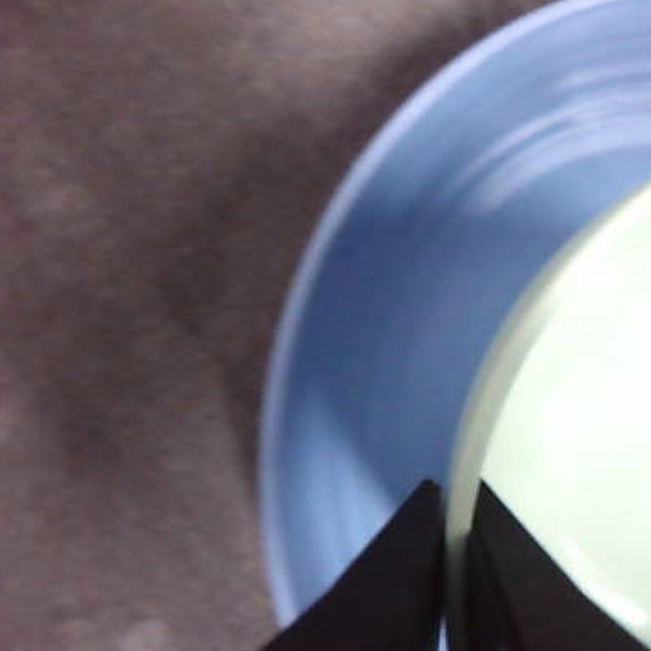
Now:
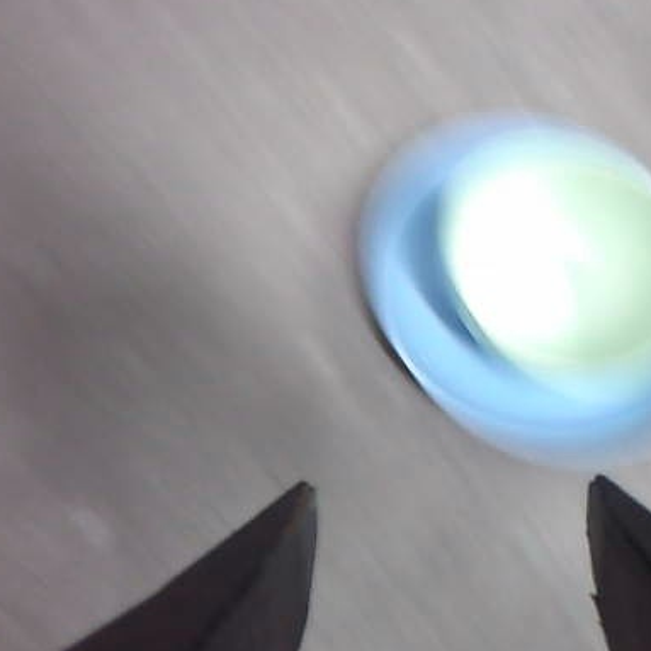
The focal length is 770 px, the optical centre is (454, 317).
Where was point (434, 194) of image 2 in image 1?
[440, 159]
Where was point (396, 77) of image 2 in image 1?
out of view
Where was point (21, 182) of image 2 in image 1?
out of view
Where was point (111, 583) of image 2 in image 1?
out of view
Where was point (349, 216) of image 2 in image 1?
[210, 194]
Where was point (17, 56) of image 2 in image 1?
out of view
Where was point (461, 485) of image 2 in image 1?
out of view
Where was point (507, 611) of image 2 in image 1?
out of view
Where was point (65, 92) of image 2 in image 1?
out of view
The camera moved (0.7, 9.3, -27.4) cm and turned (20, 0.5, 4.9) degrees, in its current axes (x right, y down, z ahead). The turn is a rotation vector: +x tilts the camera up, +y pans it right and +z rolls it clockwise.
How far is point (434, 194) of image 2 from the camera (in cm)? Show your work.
In image 1: (440, 159)
Lens distortion: small
Corrected for the turn = (440, 159) rotated by (-20, -0.5, -4.9) degrees = (432, 432)
Disparity in y = 432 − 194 = 238 px
Pixels from centre = 432 − 317 = 115 px
Depth = (focal length × move down − pixels from centre × move ahead) / disparity = (770 × 9.3 − 115 × (-27.4)) / 238 = (7161 − (-3151)) / 238 = 10312 / 238 = 43.3 cm
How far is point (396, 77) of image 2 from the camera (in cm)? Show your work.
In image 1: out of view, so can't triangulate
Depth by eye ≈ 48.5 cm
